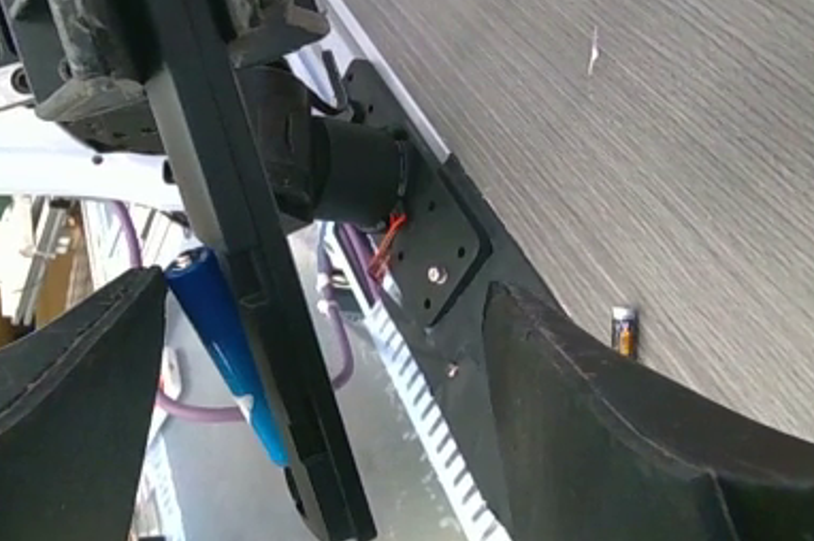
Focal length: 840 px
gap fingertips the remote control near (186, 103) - 0.050 m
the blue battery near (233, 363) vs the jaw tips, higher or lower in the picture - lower
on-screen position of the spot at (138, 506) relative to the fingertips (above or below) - below
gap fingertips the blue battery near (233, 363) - 0.022 m
